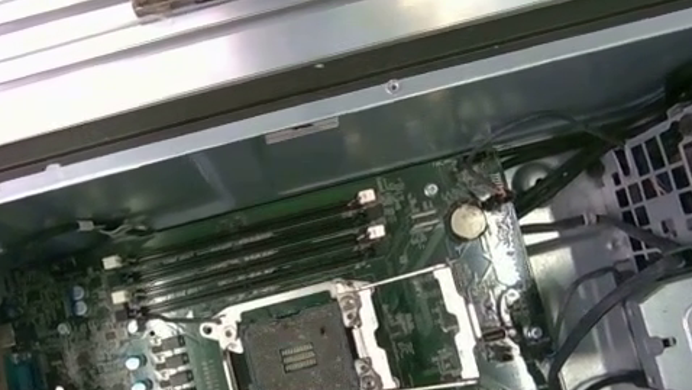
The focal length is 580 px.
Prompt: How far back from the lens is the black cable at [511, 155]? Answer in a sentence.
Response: I'd say 0.352 meters.

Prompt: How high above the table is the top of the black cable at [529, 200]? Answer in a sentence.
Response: Its top is 0.034 meters up.

